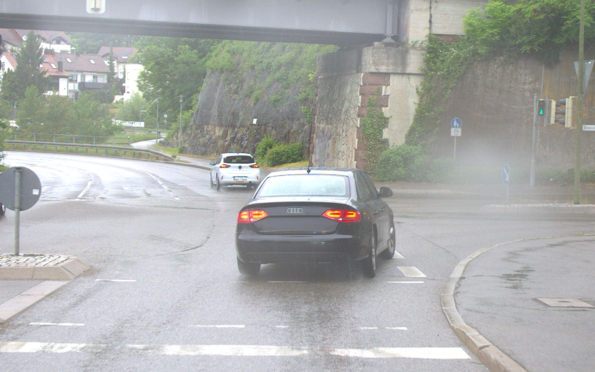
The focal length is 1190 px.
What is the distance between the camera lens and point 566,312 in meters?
12.0

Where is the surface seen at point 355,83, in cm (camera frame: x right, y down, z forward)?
(249, -438, 5110)

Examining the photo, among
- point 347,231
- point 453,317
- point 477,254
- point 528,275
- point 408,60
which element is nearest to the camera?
point 453,317

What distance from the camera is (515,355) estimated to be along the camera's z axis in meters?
8.97

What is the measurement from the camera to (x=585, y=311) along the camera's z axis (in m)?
12.0

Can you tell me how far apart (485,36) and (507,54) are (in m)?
1.18

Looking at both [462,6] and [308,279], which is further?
[462,6]

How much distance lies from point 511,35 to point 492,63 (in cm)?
129

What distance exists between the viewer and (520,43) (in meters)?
45.9

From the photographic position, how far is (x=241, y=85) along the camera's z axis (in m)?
78.6

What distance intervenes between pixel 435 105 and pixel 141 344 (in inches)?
1532

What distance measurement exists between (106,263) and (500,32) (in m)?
31.3

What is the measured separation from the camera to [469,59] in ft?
155

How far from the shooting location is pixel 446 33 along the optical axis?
4815 centimetres

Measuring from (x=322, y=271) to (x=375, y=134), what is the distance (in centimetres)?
3404

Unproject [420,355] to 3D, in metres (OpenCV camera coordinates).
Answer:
(0.97, 1.33, 9.39)

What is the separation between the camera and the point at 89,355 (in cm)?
921

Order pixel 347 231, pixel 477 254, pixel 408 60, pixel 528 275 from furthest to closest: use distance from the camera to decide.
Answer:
pixel 408 60, pixel 477 254, pixel 528 275, pixel 347 231

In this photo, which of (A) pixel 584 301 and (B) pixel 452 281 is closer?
(A) pixel 584 301

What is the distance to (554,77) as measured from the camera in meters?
45.1

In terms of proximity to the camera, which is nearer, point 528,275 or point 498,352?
point 498,352

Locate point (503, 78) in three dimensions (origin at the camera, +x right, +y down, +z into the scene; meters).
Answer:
(8.05, -4.20, 46.39)

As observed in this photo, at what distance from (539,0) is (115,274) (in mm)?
33210
